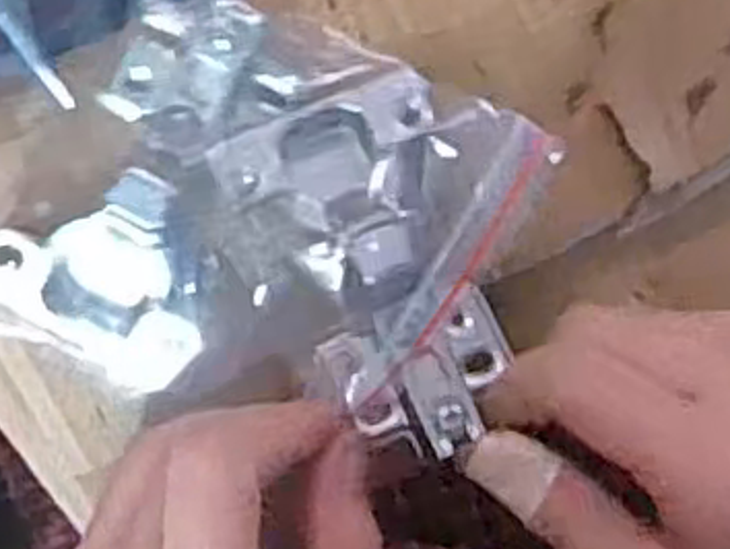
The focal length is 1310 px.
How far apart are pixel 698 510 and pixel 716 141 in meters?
0.117

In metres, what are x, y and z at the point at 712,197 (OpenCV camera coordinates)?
(0.103, -0.023, 0.388)

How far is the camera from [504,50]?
0.365 meters

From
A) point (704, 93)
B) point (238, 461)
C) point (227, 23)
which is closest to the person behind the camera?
point (238, 461)

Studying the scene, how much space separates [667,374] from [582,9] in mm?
110

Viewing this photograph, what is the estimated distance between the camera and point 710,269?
1.303ft

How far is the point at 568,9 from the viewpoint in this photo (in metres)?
0.366

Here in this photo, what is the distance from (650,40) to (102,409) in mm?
186

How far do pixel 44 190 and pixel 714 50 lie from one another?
191 millimetres

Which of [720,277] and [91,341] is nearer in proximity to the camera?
[91,341]

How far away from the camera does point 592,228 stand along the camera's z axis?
0.380 meters

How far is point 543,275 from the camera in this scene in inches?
14.81

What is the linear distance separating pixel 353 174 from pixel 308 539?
0.099 meters

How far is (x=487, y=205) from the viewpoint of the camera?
34.1 centimetres

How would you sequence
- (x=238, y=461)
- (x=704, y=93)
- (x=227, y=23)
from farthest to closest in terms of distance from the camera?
(x=704, y=93), (x=227, y=23), (x=238, y=461)

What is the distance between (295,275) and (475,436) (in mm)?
64

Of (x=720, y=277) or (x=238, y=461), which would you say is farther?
(x=720, y=277)

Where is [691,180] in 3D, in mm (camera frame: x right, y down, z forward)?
(96, -27, 381)

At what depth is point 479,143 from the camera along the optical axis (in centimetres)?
34.0

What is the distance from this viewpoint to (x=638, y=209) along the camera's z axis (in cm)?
38.1

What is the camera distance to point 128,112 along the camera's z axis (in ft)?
1.168

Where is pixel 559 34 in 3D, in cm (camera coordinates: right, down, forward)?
(5.4, -6.6, 36.7)
